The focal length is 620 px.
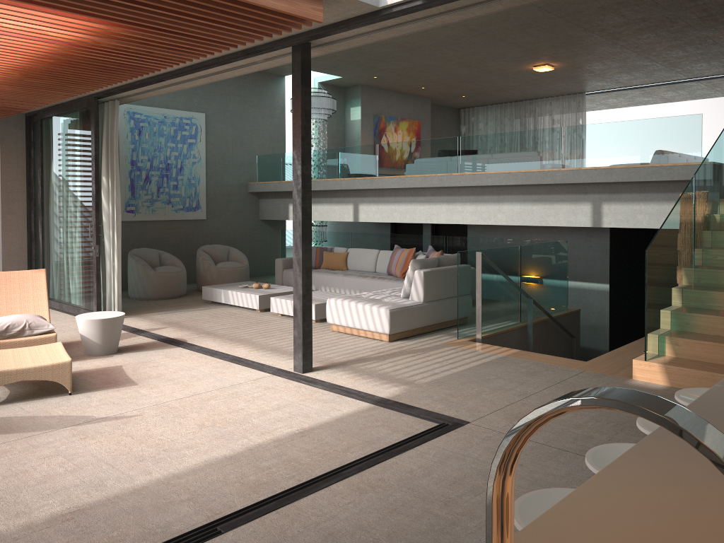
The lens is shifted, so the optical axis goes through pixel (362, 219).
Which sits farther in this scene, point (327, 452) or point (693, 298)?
point (693, 298)

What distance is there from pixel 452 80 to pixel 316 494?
11958 millimetres

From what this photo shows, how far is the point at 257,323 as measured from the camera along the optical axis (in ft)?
26.0

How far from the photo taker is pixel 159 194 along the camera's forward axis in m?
11.4

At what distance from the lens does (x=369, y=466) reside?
357 cm

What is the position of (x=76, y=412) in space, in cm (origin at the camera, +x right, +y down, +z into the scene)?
(-210, 142, 460)

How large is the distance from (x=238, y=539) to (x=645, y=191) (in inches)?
260

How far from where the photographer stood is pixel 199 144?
12019 mm

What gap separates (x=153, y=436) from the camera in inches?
162

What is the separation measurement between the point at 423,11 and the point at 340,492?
3359mm

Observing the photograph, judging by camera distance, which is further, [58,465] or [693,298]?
[693,298]

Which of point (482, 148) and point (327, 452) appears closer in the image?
point (327, 452)

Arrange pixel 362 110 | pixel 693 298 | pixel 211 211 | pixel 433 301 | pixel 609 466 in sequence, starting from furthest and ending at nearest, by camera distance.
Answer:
pixel 362 110 > pixel 211 211 > pixel 433 301 > pixel 693 298 > pixel 609 466

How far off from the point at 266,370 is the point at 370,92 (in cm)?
1012

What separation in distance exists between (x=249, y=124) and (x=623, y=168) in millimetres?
7753

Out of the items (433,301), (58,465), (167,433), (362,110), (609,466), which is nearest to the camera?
(609,466)

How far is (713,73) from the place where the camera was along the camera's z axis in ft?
43.9

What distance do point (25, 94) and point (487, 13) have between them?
17.4 feet

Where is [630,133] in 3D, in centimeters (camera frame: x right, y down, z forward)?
(332, -106, 774)

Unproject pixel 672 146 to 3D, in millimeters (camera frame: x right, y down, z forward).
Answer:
(3685, -858, 7410)

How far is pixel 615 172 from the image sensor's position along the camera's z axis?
25.2 ft

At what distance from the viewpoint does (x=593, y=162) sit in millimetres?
8074

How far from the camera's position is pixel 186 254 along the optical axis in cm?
1188
